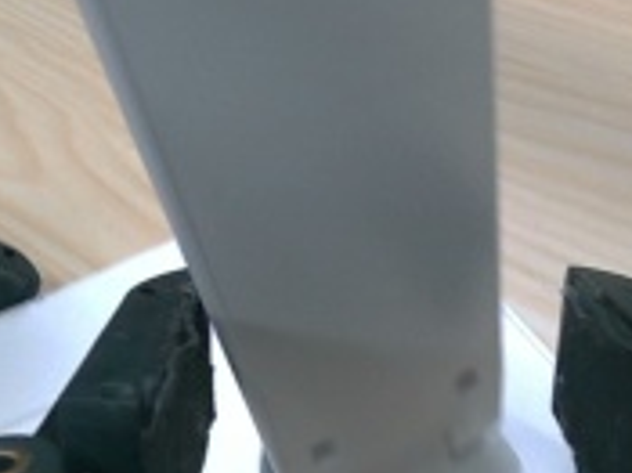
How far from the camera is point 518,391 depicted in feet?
0.537

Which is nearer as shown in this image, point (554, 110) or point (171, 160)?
point (171, 160)

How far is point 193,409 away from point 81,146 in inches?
8.27

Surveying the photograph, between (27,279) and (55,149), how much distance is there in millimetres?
83

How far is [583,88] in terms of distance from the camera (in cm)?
25.2

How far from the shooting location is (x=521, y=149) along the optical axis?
0.235 metres

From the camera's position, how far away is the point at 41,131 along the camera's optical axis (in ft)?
0.939

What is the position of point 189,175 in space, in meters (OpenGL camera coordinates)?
(-0.012, 0.006, -0.077)

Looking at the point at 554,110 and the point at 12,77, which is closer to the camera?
the point at 554,110

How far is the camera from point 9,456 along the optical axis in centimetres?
6.8

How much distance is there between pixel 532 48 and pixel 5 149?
0.189 m

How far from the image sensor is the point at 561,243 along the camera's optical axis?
20.6 cm

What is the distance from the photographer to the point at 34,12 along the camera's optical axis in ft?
1.175

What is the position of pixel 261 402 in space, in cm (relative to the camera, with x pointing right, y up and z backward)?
(-0.7, -2.0, -9.5)

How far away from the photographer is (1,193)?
264 mm

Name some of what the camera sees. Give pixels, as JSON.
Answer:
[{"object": "post", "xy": [330, 113]}]

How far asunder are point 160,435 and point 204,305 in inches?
0.85

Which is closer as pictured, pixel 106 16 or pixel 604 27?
pixel 106 16
